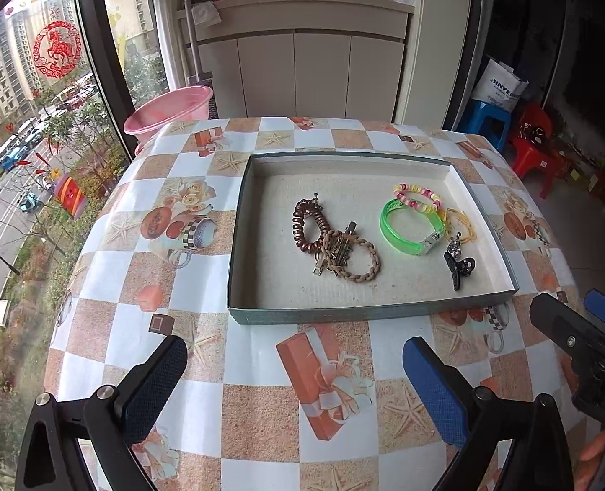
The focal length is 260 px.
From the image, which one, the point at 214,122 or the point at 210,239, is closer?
the point at 210,239

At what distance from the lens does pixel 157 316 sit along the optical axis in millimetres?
215

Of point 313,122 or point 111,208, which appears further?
point 313,122

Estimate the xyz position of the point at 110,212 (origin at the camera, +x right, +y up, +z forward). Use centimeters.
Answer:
(-27.0, 5.2, 29.1)

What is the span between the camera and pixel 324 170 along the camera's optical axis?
33.7 centimetres

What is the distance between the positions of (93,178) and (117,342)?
3.079 feet

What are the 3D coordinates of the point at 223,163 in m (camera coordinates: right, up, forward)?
(-0.117, 0.124, 0.360)

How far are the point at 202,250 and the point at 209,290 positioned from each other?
0.051 metres

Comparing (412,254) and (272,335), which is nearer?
(272,335)

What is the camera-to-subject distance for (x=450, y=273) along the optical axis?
247 mm

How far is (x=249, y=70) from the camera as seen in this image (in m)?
1.145

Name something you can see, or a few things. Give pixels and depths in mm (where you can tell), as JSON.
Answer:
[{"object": "pink basin", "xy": [169, 111], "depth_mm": 968}, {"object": "yellow cord tie", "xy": [461, 224]}, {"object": "green bangle", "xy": [410, 228]}, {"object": "braided tan bracelet", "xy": [360, 255]}, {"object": "shallow grey-green tray", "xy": [274, 315], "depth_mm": 200}, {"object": "brown coil hair tie", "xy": [306, 228]}]

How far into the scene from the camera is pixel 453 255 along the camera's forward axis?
0.831 ft

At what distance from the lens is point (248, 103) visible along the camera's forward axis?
131.7 cm

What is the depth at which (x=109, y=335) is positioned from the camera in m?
0.193

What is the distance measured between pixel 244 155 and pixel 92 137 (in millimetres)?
871

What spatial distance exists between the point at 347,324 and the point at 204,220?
0.200 m

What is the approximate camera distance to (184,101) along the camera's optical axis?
0.956 metres
